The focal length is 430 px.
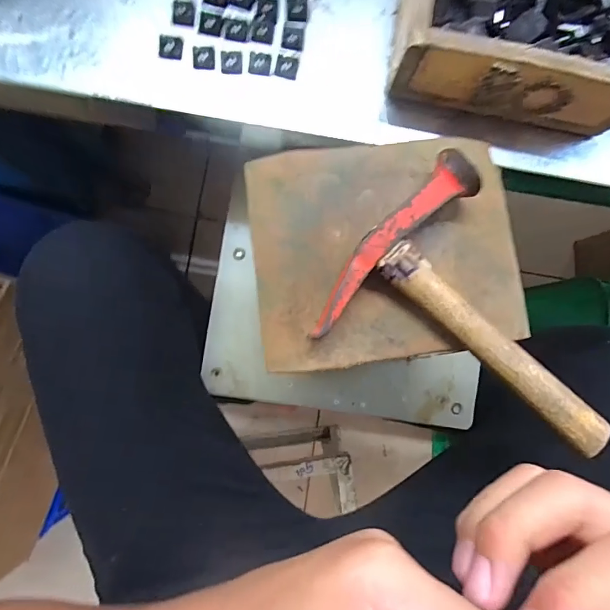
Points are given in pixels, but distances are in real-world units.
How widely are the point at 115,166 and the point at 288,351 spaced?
0.964m

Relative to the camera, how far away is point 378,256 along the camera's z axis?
269 mm

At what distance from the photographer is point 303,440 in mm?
1109

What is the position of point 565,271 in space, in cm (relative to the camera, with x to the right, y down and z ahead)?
(76.5, -10.0, 126.4)

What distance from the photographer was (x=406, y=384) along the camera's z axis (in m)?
0.451

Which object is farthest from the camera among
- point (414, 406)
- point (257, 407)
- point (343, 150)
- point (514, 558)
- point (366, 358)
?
point (257, 407)

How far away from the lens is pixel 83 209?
41.17 inches

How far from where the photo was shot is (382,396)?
1.441ft

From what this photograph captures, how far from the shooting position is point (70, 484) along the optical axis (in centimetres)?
37.3

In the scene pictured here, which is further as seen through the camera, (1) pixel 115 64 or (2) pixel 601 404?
(2) pixel 601 404

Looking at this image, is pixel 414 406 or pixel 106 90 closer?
pixel 106 90

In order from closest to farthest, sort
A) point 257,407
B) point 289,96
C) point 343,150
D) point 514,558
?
point 514,558 < point 343,150 < point 289,96 < point 257,407

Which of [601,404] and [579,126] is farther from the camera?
[601,404]

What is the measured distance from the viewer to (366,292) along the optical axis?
29.5 cm

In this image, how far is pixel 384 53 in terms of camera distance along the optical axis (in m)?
0.361

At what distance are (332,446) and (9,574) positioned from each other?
27.83 inches

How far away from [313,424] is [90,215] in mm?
770

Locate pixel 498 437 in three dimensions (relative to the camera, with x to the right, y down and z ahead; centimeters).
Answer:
(19.5, 13.4, 43.5)

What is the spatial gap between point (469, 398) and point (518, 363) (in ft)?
0.588

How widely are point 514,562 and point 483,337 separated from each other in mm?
163

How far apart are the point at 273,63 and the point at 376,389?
1.023 feet

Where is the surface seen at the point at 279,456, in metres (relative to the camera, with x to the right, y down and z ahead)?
(-0.065, 0.380, 1.082)

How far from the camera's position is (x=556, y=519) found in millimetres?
140
